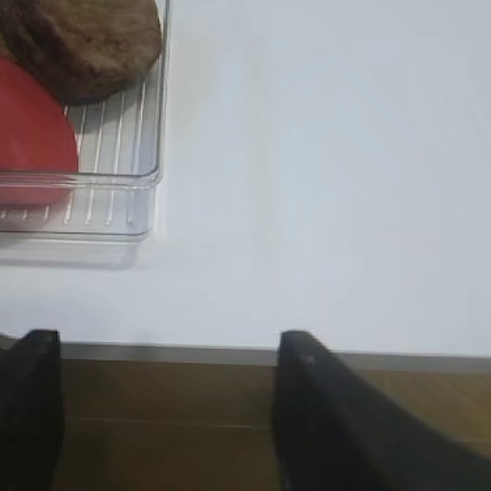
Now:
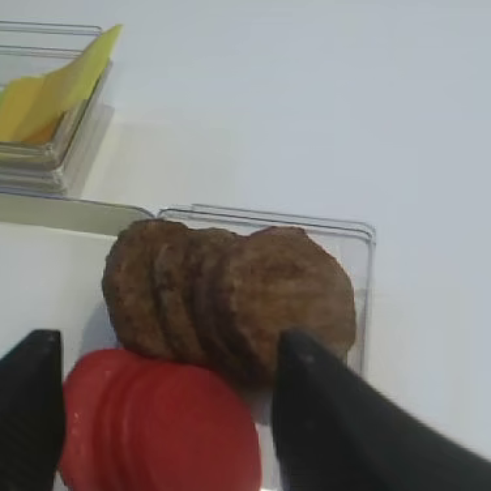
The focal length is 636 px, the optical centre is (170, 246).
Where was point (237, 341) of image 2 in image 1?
[42, 29]
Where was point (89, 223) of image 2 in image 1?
out of view
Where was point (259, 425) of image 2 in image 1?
[76, 136]
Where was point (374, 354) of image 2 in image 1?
[182, 76]
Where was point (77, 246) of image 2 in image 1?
out of view
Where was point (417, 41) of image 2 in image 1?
out of view
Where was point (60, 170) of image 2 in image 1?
out of view
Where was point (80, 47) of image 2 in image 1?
out of view
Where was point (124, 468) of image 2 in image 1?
out of view
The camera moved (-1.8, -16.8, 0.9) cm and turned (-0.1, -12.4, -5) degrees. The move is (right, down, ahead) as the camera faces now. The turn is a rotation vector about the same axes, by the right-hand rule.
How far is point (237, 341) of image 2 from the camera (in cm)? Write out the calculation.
In image 1: (42, 29)
Lens distortion: small
Corrected for the turn = (42, 29) rotated by (0.1, 12.4, 5) degrees = (200, 27)
Shift in y = 27 − 341 = -314 px
Pixels from centre = 27 − 246 = -219 px
Depth = (focal length × move down − pixels from centre × move ahead) ÷ shift = (636 × (-16.8) − (-219) × 0.9) ÷ (-314) = (-10684.8 − (-197.1)) ÷ (-314) = -10487.7 ÷ (-314) = 33.4 cm
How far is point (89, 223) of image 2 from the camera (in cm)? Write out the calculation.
In image 1: out of view, so can't triangulate
Depth by eye ≈ 45.5 cm
